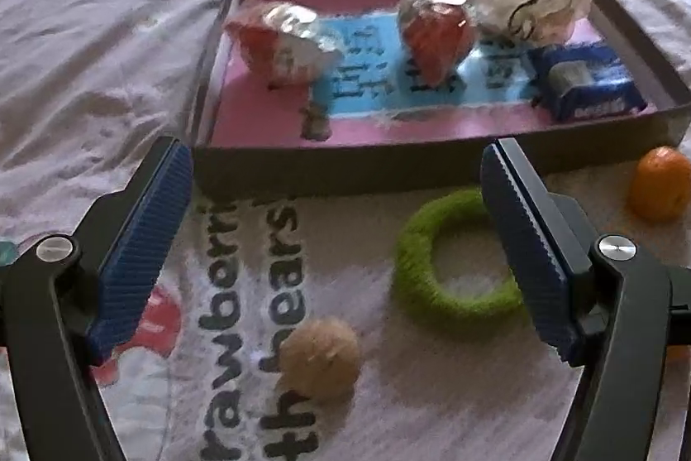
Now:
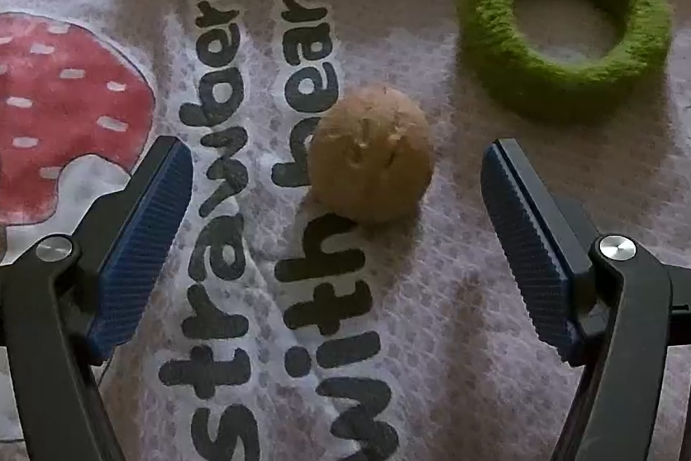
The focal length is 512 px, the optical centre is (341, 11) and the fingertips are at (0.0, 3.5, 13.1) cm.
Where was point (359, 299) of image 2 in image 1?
[311, 442]
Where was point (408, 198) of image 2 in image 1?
[343, 386]
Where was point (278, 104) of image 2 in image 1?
[264, 318]
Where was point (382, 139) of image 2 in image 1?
[322, 355]
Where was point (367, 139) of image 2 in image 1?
[313, 354]
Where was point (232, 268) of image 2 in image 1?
[232, 421]
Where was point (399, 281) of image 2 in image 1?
[337, 433]
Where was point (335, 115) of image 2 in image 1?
[295, 337]
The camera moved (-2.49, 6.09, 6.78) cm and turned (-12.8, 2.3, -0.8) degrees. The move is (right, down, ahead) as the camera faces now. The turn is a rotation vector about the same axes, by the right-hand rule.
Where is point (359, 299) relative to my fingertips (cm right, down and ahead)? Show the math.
Match in image 1: (311, 442)
Lens distortion: too large to triangulate
Depth by eye ≈ 11.1 cm
Right of the camera ≈ 0.4 cm
Down from the camera ≈ 7.0 cm
From the fingertips = (right, down, depth) - fingertips = (0.4, 7.0, 11.1) - (0.0, 3.5, 13.1) = (0.4, 3.5, -2.0) cm
Would closing now pinch that exact spot? no
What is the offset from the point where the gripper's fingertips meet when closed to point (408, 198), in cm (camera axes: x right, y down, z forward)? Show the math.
Match in image 1: (343, 386)
Lens distortion: noticeable, but triangulation still works here
Corrected for the turn = (343, 386) rotated by (12.8, -2.3, 0.8) degrees = (319, 233)
Parallax in x = 319 - 408 = -89 px
Pixels from centre = 319 - 341 = -22 px
Depth = (focal length × move right - pixels from centre × move ahead) / parallax = (512 × (-2.49) - (-22) × 6.78) / (-89) = (-1274.88 - (-149.16)) / (-89) = -1125.72 / (-89) = 12.6 cm
Right of the camera ≈ 1.7 cm
Down from the camera ≈ 4.9 cm
From the fingertips = (right, down, depth) - fingertips = (1.7, 4.9, 12.6) - (0.0, 3.5, 13.1) = (1.7, 1.4, -0.5) cm
Would closing now pinch that exact spot? maybe
